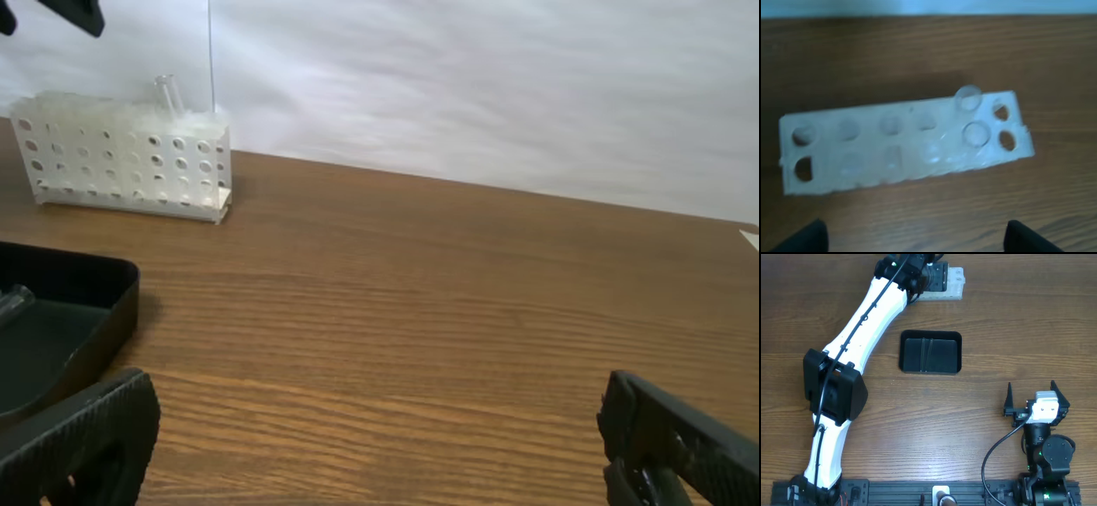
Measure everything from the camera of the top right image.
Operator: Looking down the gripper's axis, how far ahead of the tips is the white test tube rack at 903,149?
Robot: Close to 9.5 centimeters.
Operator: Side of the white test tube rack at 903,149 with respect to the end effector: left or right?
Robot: Pretty sure it's left.
